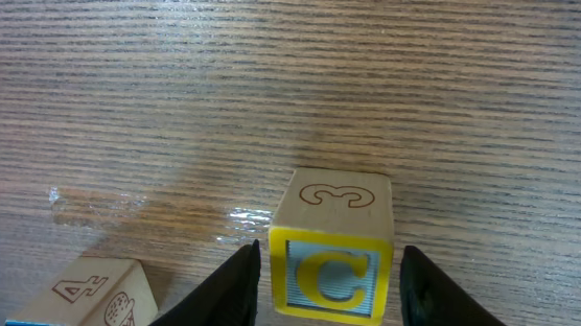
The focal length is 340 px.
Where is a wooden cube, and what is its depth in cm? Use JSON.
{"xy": [331, 226], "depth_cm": 8.1}
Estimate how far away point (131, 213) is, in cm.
12.5
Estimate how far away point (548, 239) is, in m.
0.106
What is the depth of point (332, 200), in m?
0.091
